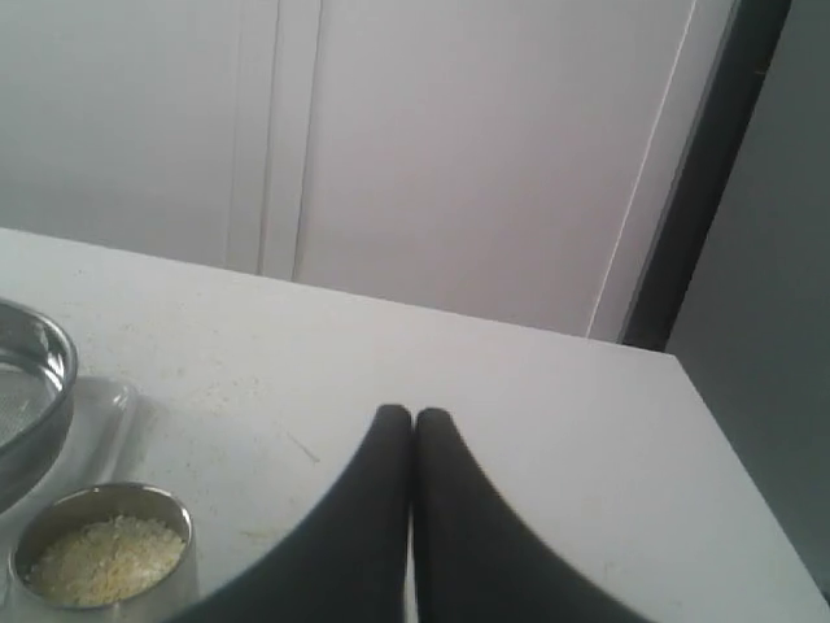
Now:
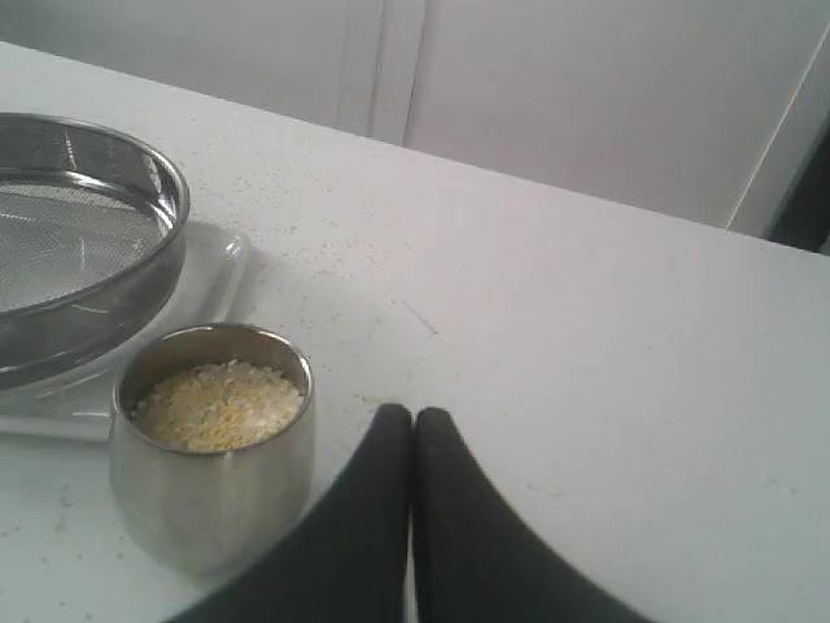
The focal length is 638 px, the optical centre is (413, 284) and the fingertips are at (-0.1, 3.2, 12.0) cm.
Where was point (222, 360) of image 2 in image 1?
[109, 517]
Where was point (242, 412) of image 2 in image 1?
[129, 564]
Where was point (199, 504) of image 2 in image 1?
out of view
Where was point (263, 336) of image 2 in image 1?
[147, 491]
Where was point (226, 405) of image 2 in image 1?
[113, 560]
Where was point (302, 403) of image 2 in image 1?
[184, 549]
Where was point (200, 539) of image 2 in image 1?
out of view
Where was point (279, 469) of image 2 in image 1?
[163, 613]
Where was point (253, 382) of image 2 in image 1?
[139, 534]
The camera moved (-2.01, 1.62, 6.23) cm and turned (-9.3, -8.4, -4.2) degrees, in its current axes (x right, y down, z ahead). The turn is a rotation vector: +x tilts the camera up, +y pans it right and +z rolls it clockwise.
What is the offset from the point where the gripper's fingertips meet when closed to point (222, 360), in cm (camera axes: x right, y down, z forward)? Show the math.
Match in image 1: (109, 517)
Lens distortion: small, but the point shifts too little to triangulate reliably
Depth by eye ≈ 26.5 cm
Right of the camera = (x - centre x) * depth / focal length = (222 - 413) * 26.5 / 638 = -7.9 cm
Down from the camera = (y - centre y) * depth / focal length = (360 - 284) * 26.5 / 638 = 3.2 cm
From the fingertips = (right, down, depth) - fingertips = (-7.9, 3.2, 26.5) - (-0.1, 3.2, 12.0) = (-7.8, 0.0, 14.5) cm
If I closed now, would that point be between the fingertips? no
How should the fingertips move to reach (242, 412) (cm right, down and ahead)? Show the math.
Match in image 1: (129, 564)
Lens distortion: small, but the point shifts too little to triangulate reliably
Depth by eye ≈ 23.9 cm
Right of the camera = (x - centre x) * depth / focal length = (242 - 413) * 23.9 / 638 = -6.4 cm
Down from the camera = (y - centre y) * depth / focal length = (412 - 284) * 23.9 / 638 = 4.8 cm
From the fingertips = (right, down, depth) - fingertips = (-6.4, 4.8, 23.9) - (-0.1, 3.2, 12.0) = (-6.3, 1.6, 11.9) cm
If I closed now, would that point be between the fingertips? no
